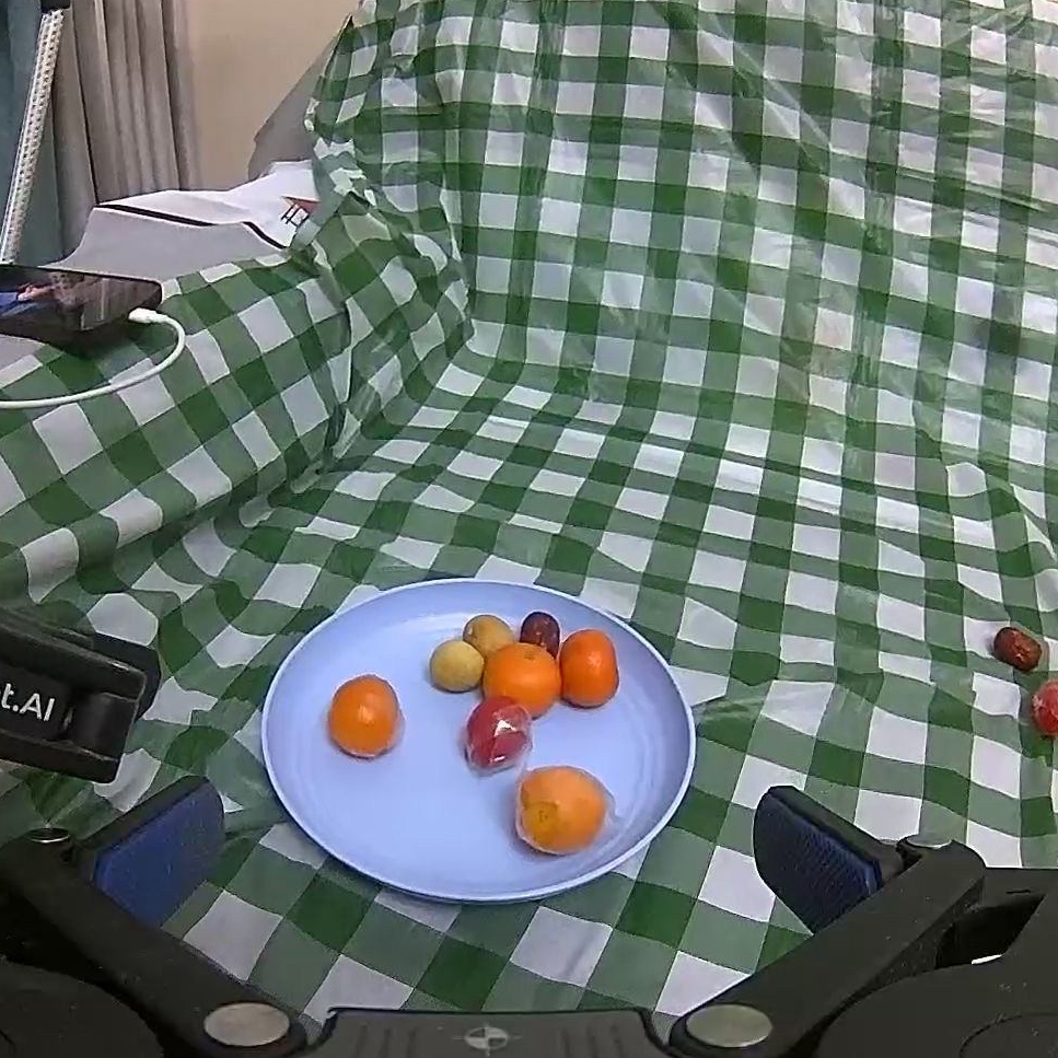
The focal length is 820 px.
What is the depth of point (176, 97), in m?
0.916
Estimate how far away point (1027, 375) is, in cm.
56.3
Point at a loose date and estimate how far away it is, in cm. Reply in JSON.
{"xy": [1018, 647], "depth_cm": 42.7}
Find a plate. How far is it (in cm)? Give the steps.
Position in the image: (323, 794)
Edge pixels: (260, 741), (697, 741)
Size in the image = 697 - 260 = 437 px
Actual size ~ 20.0 cm
Distance = focal length * actual size / size in the image = 820 * 20.0 / 437 = 37.5 cm
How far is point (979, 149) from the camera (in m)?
0.522
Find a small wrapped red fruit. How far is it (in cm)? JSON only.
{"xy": [1056, 707], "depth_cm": 37.8}
